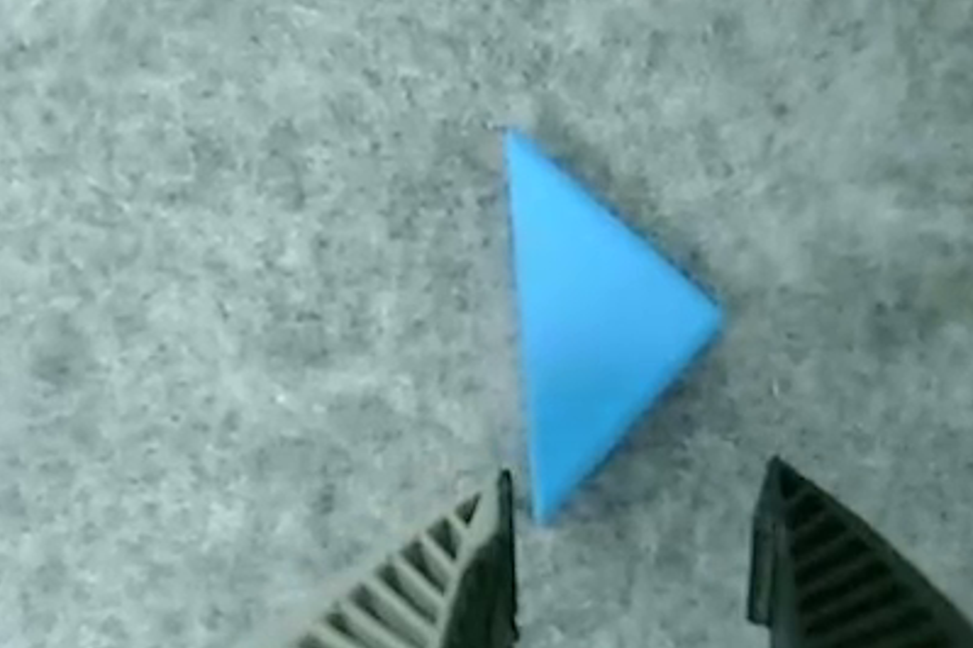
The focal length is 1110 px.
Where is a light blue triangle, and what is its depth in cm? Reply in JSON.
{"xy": [591, 317], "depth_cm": 12.6}
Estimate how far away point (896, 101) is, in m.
0.133
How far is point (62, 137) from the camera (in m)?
0.133
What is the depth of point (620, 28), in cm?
13.3
